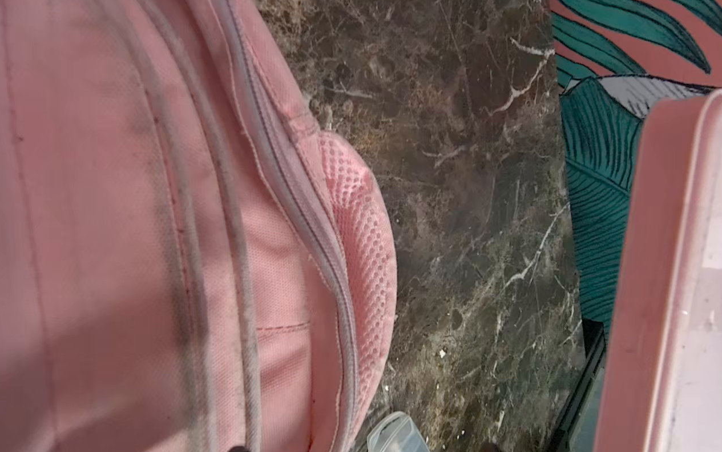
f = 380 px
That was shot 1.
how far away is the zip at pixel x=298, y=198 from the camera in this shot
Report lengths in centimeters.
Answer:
13.5
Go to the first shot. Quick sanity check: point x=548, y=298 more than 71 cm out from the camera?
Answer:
no
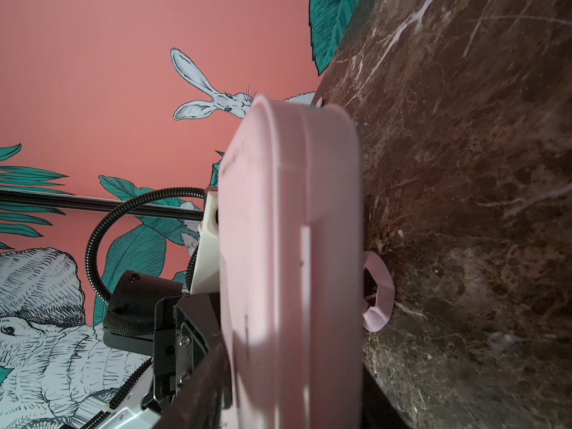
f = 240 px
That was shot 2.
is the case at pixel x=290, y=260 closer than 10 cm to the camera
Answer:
yes
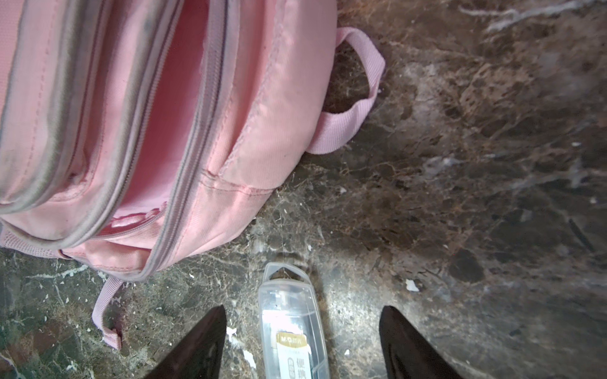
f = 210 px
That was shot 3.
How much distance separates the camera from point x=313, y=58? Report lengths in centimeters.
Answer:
10.2
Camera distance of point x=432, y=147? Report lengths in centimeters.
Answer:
12.3
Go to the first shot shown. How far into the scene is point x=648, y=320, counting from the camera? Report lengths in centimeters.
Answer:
17.0
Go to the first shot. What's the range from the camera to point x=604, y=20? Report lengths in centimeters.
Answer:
49.0
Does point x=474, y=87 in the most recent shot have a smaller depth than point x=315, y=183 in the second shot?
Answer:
no
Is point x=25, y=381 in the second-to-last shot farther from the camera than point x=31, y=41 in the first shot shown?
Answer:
yes
